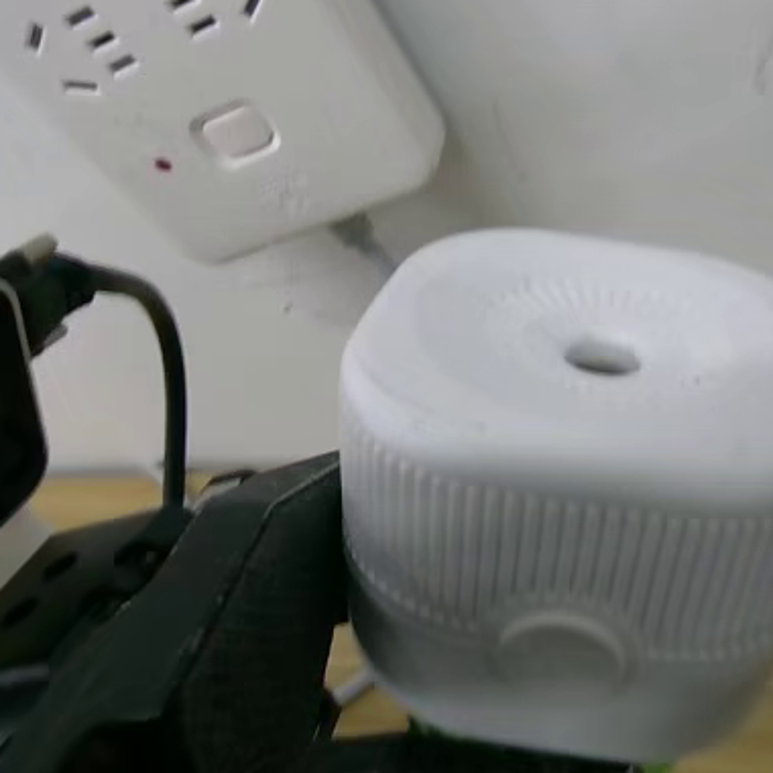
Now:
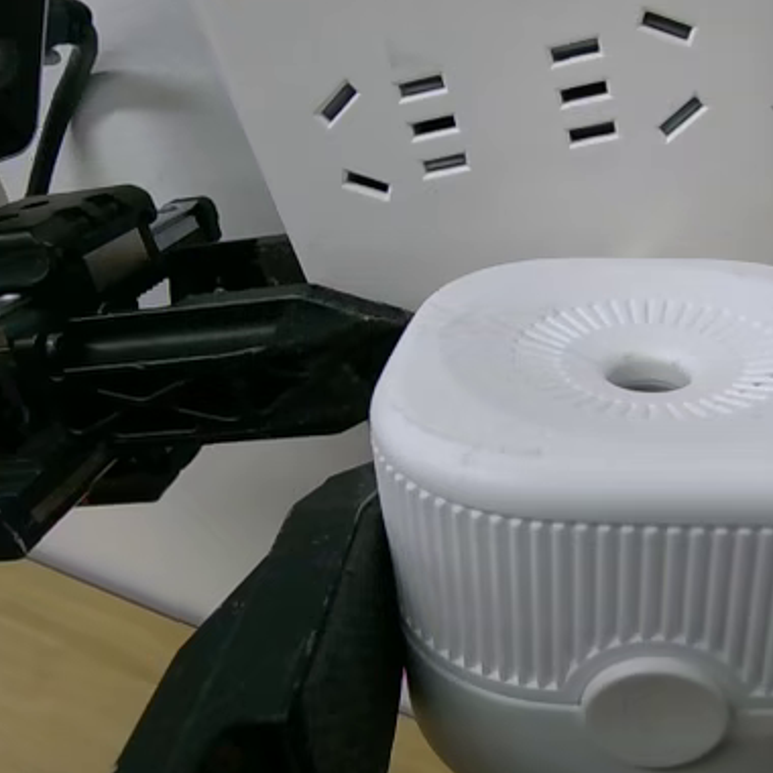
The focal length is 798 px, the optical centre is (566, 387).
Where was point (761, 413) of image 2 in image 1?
moved
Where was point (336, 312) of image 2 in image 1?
moved
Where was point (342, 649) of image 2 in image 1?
on the gripper
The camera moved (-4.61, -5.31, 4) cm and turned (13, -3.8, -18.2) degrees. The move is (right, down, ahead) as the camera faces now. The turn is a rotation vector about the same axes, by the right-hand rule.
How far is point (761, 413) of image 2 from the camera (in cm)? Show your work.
Match in image 1: it moved, so can't triangulate
Depth by eye: about 7.3 cm
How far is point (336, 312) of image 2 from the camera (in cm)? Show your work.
Match in image 1: it moved, so can't triangulate
Depth by eye: about 12.9 cm
